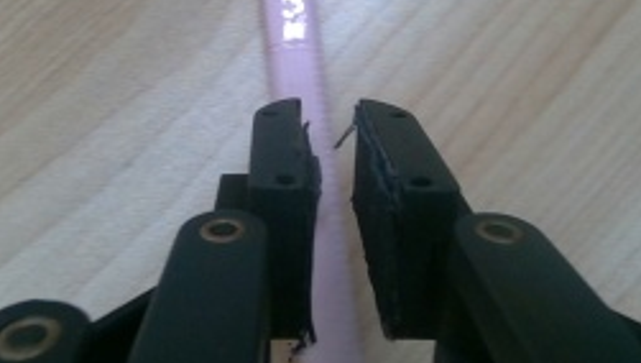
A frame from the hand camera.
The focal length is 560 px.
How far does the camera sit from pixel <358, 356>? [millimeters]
126 millimeters
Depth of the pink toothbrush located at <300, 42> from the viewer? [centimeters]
13.4 centimeters
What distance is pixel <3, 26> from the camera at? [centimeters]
12.9 centimeters
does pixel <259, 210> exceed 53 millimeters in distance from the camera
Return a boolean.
true
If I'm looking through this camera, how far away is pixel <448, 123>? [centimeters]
13.6 centimeters
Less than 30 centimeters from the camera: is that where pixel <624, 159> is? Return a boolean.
true
